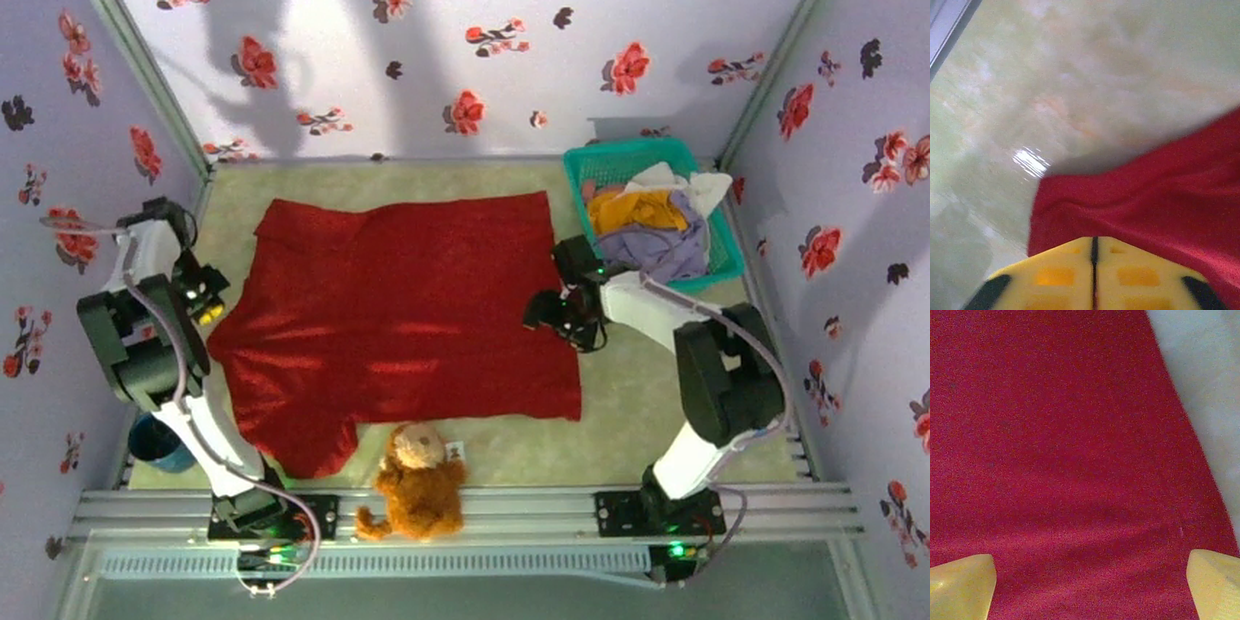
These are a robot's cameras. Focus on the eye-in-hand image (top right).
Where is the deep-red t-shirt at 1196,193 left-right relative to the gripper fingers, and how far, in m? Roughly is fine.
right: 0.05 m
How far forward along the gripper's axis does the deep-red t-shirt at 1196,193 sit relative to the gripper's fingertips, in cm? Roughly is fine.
4 cm
